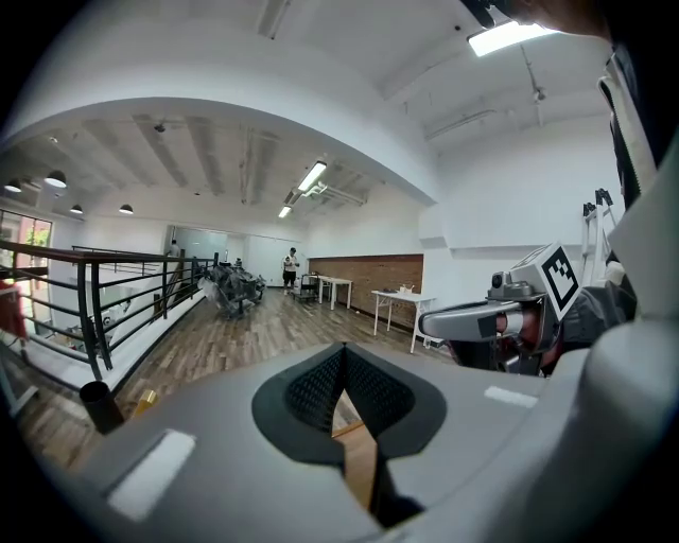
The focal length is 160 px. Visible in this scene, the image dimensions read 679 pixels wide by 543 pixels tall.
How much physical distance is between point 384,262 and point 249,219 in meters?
5.05

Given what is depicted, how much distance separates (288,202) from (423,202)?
3457 mm

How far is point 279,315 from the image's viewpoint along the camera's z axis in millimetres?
3084

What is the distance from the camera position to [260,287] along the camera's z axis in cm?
426.3

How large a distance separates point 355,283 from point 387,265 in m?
1.12

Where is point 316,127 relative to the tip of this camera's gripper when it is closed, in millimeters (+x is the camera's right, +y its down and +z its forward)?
(-202, -1161, 925)

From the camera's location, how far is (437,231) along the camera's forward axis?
203.0 centimetres

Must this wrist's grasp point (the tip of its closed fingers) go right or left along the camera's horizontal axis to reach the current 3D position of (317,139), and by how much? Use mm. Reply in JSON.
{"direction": "left", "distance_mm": 205}

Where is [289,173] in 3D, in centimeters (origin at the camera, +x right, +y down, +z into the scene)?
(-132.5, -237.2, 365.0)

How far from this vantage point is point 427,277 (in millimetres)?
2297

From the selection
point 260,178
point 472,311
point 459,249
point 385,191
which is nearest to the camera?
point 472,311

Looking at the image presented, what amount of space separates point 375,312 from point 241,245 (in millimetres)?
5459

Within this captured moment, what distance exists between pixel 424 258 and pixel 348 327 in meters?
1.78

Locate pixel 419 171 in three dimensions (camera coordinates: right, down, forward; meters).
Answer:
(1.019, -1.230, 1.773)

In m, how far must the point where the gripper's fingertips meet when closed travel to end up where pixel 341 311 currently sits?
3.90

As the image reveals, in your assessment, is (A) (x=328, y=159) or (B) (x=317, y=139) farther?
(A) (x=328, y=159)

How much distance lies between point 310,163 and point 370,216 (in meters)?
1.85

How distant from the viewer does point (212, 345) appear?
1.52 metres

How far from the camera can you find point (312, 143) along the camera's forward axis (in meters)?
1.19

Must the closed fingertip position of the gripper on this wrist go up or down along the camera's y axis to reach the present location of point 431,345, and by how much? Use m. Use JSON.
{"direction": "down", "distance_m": 1.129}

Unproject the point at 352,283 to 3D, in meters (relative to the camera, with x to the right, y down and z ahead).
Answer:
(0.312, 0.470, 4.178)

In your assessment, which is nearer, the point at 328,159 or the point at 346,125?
the point at 346,125

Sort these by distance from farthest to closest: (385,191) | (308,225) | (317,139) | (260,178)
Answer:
(308,225) → (260,178) → (385,191) → (317,139)

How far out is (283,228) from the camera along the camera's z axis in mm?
5887

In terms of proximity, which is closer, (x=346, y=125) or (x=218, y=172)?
(x=346, y=125)

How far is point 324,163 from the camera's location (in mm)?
2488

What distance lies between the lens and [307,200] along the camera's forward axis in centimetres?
476.8
